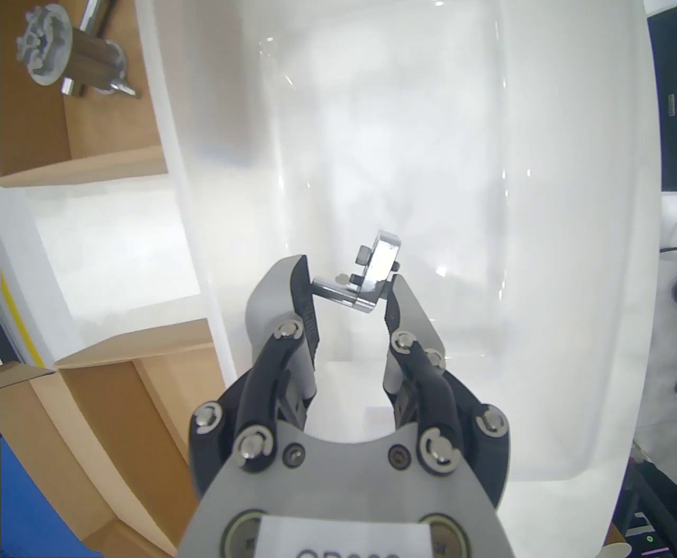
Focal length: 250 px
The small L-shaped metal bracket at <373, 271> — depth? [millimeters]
119 mm.
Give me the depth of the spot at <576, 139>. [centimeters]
16.1 cm.
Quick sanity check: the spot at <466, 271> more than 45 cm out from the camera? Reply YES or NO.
NO.
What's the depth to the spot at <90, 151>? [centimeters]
22.2 cm.
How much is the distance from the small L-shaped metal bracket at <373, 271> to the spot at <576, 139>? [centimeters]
18.0 cm.
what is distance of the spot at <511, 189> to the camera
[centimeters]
17.6 cm.
